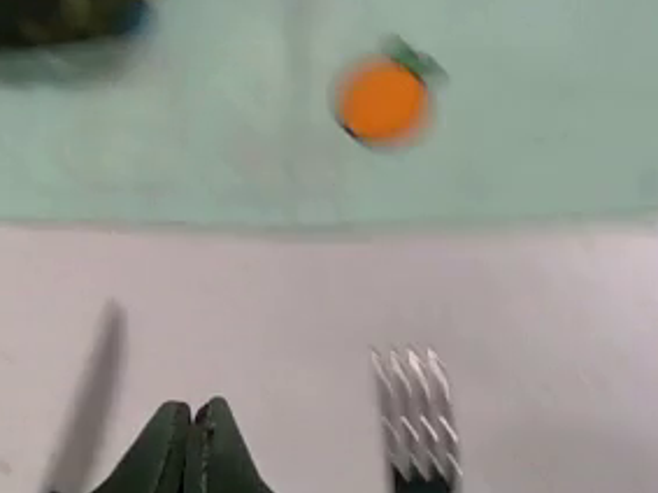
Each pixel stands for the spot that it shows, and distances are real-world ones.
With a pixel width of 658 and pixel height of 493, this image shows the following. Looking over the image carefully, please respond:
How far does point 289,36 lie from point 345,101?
0.039 m

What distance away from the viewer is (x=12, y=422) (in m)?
0.376

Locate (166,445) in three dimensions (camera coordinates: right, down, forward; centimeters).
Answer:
(-2.1, 2.6, 11.7)

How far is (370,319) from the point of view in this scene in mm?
343

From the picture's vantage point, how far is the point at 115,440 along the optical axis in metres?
0.360

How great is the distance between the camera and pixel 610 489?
306 millimetres

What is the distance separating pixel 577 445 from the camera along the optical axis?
12.30 inches

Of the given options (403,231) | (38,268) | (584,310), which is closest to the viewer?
(584,310)

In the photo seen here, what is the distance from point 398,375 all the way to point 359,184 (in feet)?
0.243

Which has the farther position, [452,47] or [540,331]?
[452,47]

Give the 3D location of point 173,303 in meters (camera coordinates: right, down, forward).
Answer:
(-0.063, 0.023, 0.367)

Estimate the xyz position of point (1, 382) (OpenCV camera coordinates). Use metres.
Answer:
(-0.142, 0.059, 0.382)

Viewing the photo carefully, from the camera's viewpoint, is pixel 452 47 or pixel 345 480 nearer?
pixel 345 480

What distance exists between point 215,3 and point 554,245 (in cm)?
17.5

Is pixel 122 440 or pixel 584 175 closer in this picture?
pixel 584 175

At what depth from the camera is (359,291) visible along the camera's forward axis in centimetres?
34.6

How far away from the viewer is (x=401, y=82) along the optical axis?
0.360m

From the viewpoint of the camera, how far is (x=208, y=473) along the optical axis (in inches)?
4.16

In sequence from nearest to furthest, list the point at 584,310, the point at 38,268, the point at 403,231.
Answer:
the point at 584,310 → the point at 403,231 → the point at 38,268

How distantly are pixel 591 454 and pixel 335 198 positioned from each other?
5.10 inches

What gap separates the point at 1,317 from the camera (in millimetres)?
390

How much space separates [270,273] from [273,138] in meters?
0.055
